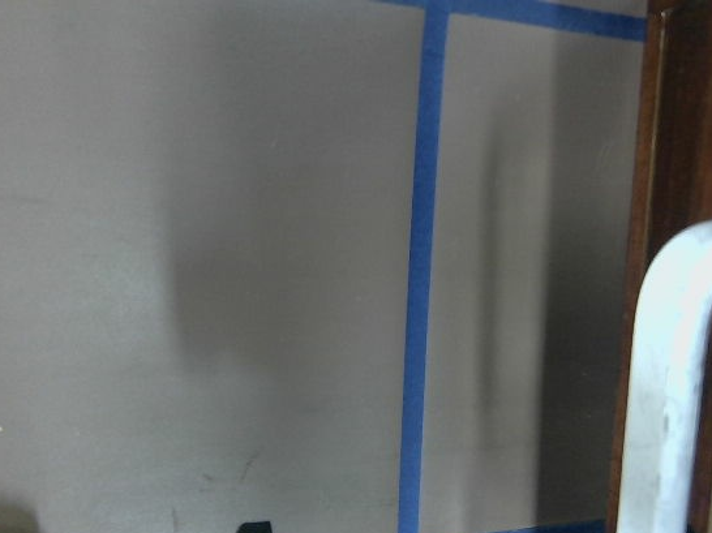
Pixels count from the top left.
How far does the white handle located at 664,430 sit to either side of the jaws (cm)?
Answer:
4.4 centimetres right
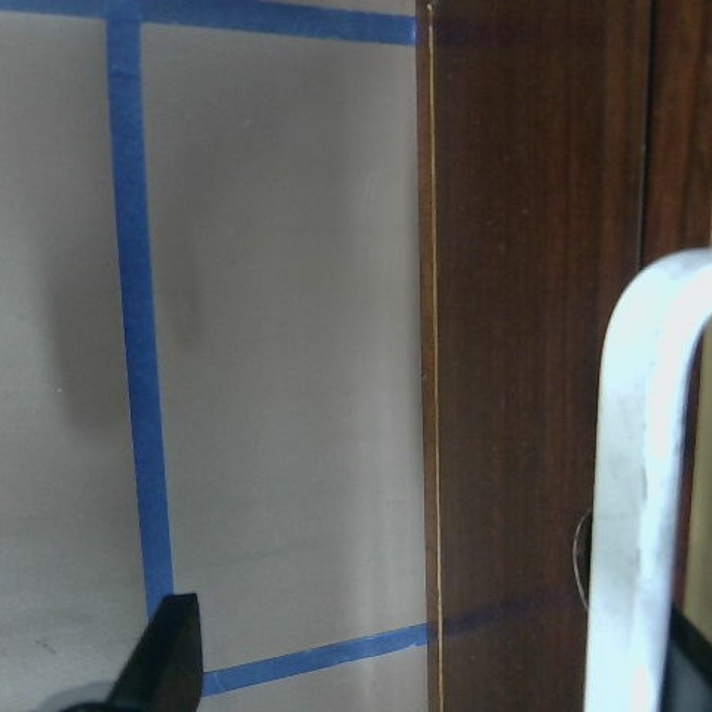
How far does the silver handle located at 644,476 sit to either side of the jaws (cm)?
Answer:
3.6 centimetres right
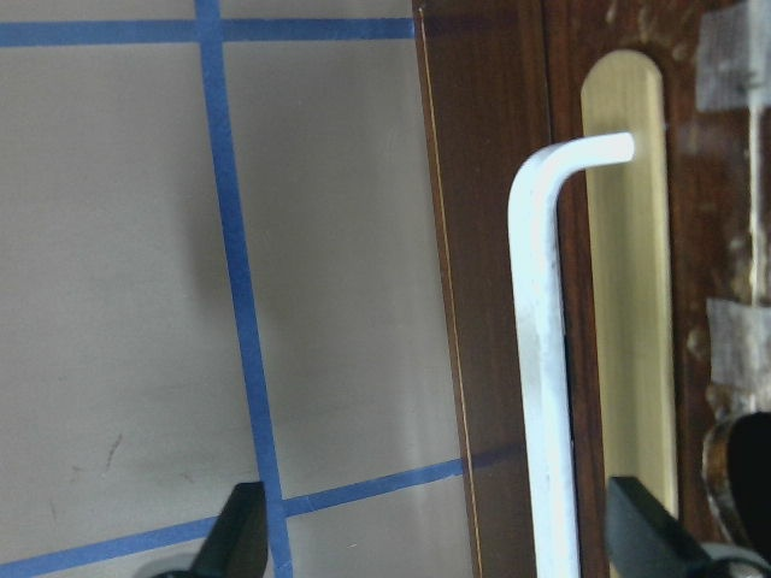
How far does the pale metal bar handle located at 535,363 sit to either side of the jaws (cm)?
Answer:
2.6 centimetres right
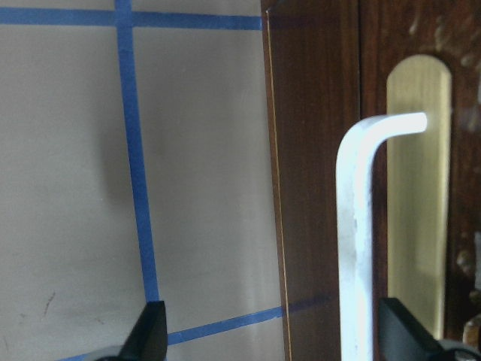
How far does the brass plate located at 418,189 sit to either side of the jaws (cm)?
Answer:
5.7 centimetres right
